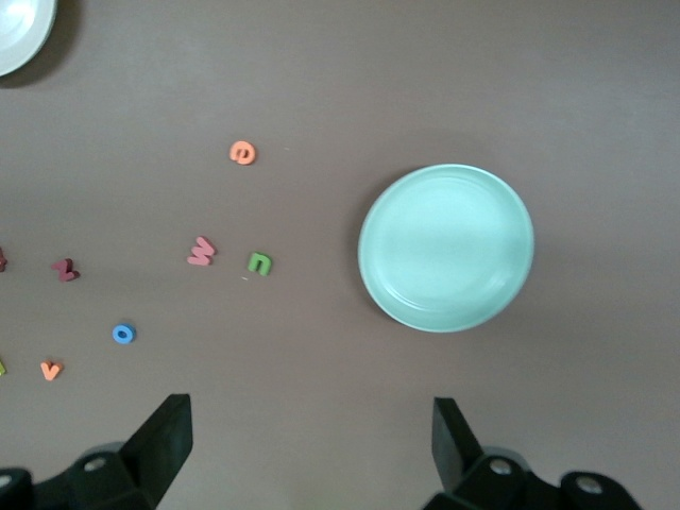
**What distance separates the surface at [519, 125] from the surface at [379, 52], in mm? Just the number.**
174

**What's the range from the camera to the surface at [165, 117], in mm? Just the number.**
454

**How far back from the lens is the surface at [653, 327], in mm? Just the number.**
521

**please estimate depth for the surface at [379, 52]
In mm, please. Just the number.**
437

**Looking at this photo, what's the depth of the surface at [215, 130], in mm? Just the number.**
458

